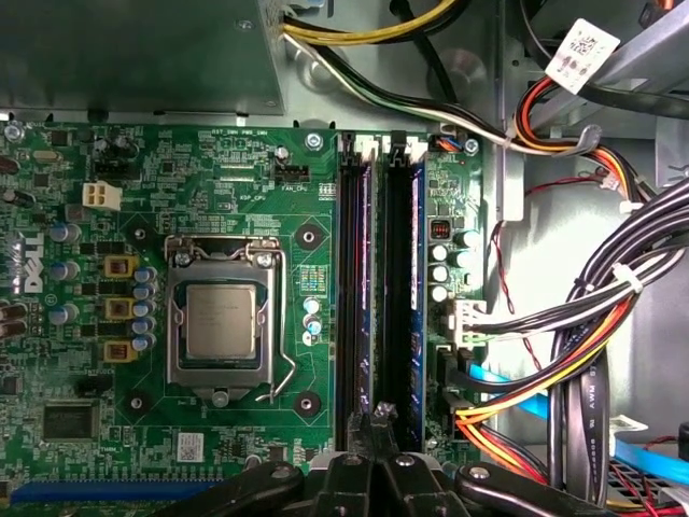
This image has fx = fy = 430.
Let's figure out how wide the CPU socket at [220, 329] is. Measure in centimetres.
4.9 cm.
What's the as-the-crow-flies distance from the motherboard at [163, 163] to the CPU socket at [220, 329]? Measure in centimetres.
7.8 cm.
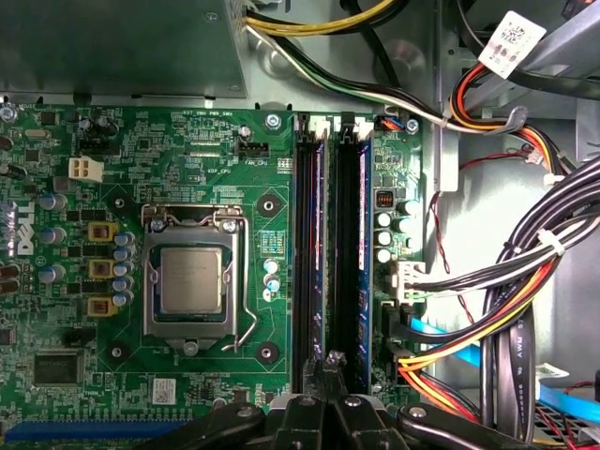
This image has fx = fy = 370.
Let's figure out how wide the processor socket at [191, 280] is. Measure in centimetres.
3.0 cm.
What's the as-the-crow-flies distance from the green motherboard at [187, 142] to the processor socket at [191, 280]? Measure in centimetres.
7.0 cm.
